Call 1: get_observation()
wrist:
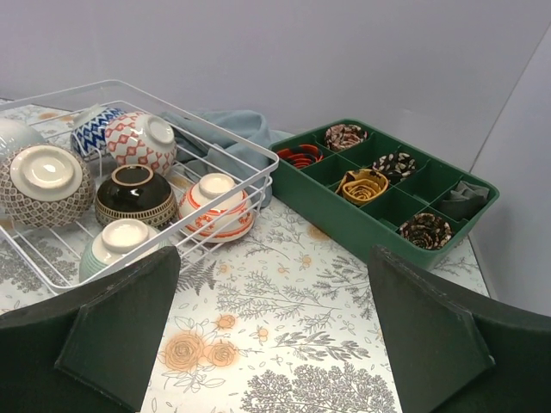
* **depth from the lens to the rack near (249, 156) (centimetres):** 54
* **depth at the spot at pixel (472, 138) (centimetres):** 66
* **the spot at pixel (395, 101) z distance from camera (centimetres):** 66
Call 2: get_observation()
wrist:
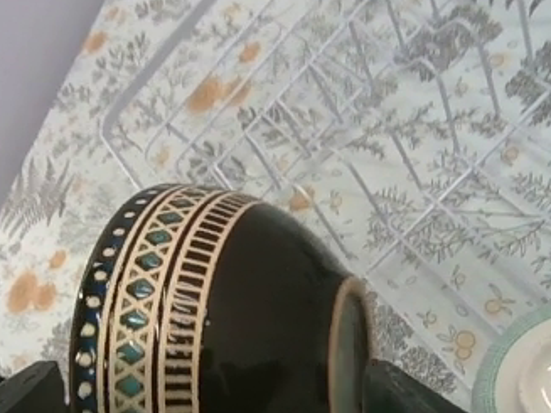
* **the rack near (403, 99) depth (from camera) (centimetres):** 48
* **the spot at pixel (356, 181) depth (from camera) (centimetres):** 47
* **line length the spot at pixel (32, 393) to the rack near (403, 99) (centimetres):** 40
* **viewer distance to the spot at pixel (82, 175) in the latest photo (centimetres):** 67
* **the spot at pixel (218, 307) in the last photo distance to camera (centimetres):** 16
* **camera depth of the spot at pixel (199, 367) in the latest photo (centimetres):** 15
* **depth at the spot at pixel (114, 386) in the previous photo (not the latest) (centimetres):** 9
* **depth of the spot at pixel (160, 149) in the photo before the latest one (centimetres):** 52
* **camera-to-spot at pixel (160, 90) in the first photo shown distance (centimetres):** 73
